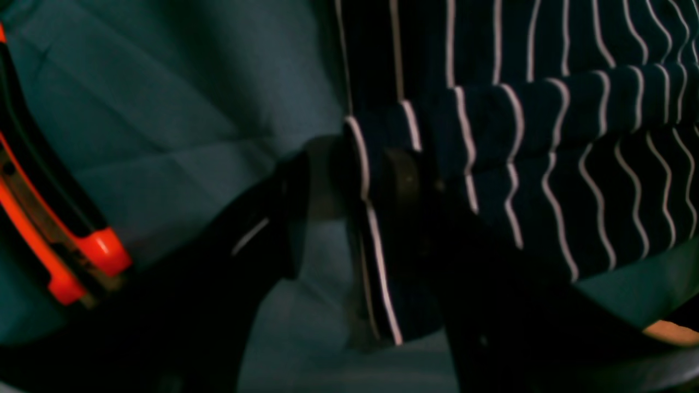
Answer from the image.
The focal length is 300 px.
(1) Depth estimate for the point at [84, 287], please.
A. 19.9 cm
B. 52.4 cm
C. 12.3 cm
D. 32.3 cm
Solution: C. 12.3 cm
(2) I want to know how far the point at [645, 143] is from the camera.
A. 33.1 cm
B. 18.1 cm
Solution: B. 18.1 cm
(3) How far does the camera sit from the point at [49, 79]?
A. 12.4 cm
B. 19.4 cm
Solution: A. 12.4 cm
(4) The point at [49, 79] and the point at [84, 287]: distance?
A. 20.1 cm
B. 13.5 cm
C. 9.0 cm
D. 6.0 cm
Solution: C. 9.0 cm
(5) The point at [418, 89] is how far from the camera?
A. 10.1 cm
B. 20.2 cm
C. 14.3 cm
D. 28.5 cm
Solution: C. 14.3 cm
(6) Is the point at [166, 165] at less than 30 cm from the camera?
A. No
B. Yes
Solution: B. Yes
